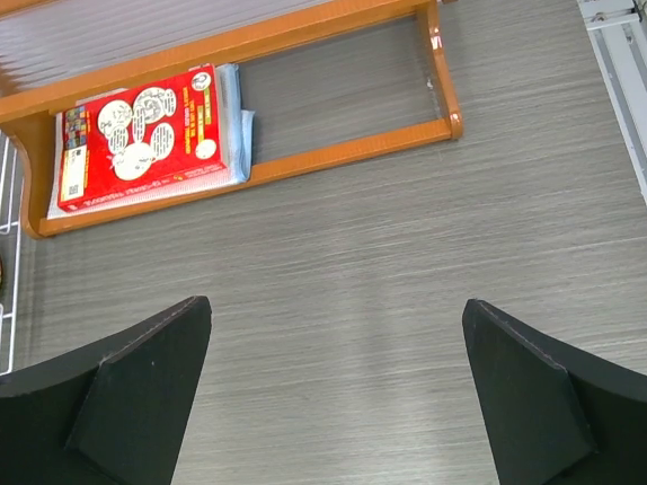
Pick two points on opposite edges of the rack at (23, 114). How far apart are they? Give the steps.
Physical size ≈ 47.8 cm
Opposite edges: (17, 148), (446, 66)
Size in pixels = √((446 - 17)² + (148 - 66)²) = 437 px
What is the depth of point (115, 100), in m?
0.506
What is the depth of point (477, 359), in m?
0.136
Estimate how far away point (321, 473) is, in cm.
38.6
